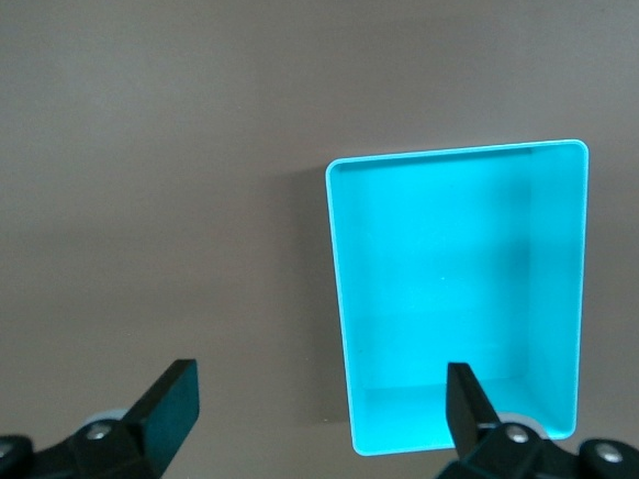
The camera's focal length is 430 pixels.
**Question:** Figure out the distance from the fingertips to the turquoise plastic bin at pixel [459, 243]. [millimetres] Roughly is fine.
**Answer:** 370

